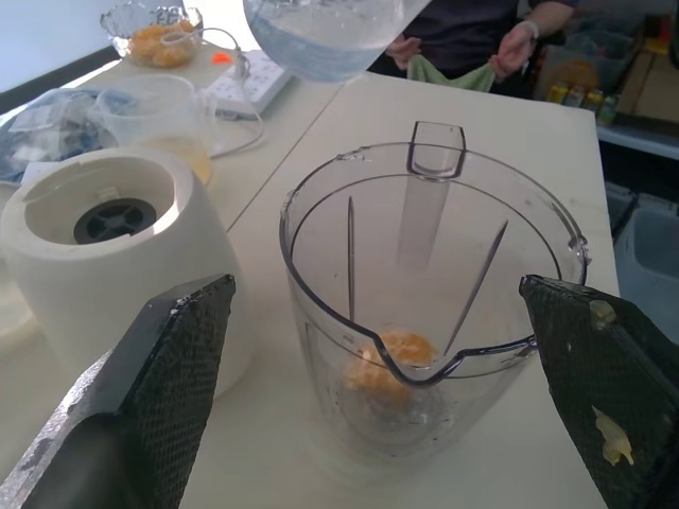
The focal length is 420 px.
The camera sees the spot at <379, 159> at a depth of 0.223 m.
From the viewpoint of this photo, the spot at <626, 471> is 0.064 m away.
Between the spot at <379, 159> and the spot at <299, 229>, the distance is 0.060 m.
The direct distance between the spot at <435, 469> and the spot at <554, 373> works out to 0.215 m.
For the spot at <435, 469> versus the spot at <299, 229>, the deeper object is the spot at <435, 469>.
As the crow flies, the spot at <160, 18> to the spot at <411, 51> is 0.512 m.
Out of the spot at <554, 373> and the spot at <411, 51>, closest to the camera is the spot at <554, 373>.
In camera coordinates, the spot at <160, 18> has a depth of 0.727 m.
